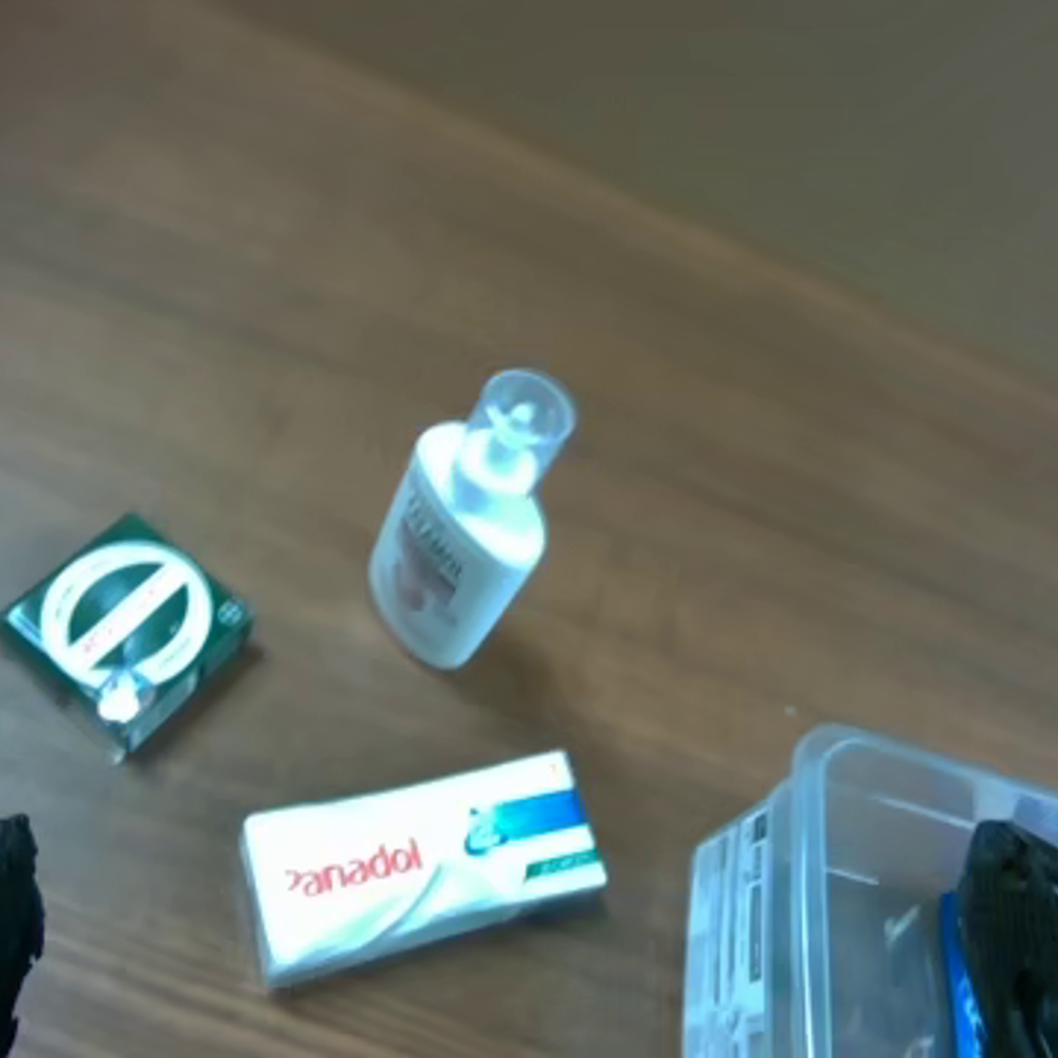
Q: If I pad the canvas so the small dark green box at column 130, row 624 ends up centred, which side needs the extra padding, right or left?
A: Left
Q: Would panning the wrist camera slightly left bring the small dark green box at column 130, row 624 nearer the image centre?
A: Yes
